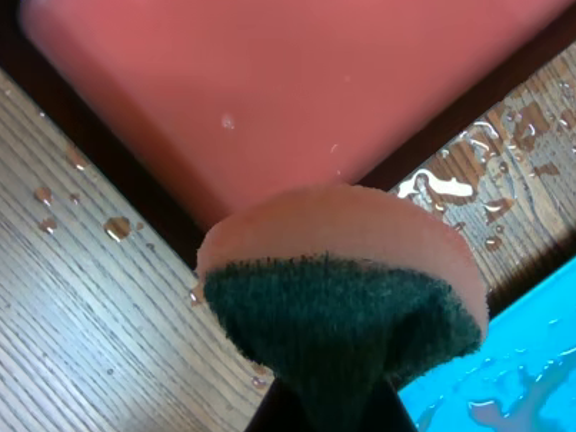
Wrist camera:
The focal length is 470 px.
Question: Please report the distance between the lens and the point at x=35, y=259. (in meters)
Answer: 0.260m

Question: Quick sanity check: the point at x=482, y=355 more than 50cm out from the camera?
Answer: nope

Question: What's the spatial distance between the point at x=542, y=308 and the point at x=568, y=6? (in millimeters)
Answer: 166mm

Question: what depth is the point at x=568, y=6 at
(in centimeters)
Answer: 22.2cm

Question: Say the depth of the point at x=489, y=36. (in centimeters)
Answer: 22.6cm

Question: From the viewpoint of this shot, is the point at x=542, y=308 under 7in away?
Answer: nope

